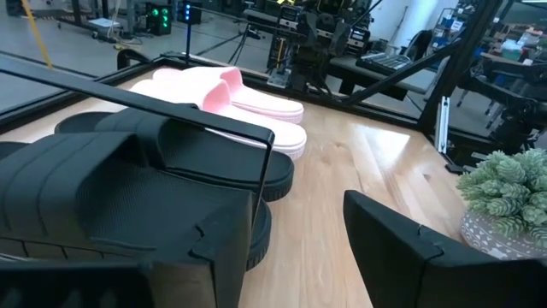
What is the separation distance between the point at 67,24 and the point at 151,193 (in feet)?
14.51

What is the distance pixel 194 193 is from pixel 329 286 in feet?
0.52

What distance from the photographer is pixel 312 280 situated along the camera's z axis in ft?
0.88

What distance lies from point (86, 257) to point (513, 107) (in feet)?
3.04

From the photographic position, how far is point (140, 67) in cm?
63.6

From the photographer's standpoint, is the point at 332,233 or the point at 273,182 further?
the point at 332,233

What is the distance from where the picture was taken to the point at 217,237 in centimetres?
6.8

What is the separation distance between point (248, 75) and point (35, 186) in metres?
0.66

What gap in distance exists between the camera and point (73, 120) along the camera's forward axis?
0.28 m

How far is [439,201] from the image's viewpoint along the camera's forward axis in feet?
1.48

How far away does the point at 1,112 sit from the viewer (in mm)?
351

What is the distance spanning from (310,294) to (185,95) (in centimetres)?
26.0

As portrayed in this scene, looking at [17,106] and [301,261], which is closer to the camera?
[301,261]

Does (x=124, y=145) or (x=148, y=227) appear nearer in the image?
(x=148, y=227)

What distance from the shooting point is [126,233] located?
183mm

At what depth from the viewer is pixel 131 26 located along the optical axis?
11.011 ft

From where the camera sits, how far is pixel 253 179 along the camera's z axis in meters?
0.26

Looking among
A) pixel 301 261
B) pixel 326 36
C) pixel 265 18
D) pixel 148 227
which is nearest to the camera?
pixel 148 227

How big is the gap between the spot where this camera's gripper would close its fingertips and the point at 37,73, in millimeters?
120

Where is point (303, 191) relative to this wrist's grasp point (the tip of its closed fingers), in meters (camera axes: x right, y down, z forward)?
(0.030, 0.030, 0.283)

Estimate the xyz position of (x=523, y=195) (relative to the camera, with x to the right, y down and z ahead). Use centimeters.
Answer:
(27.2, 4.3, 30.0)

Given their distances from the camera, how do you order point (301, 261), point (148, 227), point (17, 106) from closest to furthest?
point (148, 227) → point (301, 261) → point (17, 106)

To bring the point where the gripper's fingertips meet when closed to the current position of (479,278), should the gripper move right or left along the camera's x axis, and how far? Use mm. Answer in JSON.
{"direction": "right", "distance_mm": 24}

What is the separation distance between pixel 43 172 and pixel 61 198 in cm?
2.5

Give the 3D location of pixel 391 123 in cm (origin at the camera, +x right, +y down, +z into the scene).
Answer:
(31.3, -8.8, 74.2)

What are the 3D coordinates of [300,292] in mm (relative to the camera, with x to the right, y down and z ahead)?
(23, 125, 254)

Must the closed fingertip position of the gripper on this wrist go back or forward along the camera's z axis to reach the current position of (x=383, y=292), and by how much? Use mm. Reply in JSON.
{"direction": "back", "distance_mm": 33}
